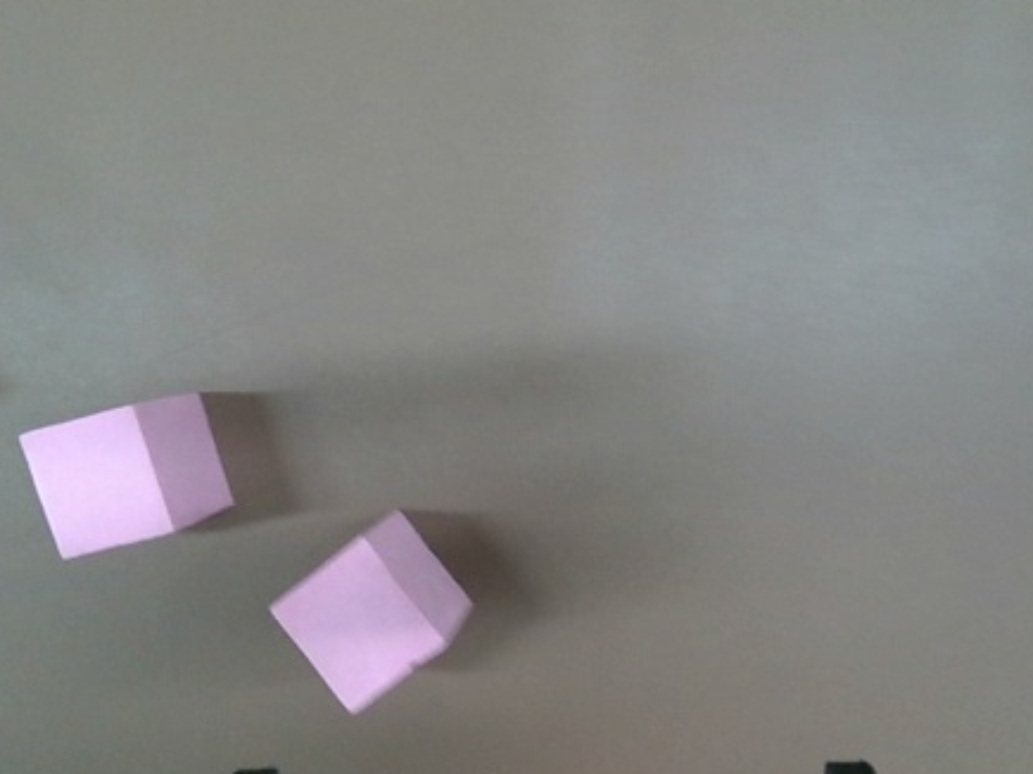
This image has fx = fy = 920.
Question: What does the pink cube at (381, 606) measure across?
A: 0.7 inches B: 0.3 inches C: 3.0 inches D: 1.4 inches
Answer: C

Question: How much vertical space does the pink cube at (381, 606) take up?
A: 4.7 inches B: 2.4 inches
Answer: B

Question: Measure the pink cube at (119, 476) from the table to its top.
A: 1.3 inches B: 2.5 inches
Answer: B

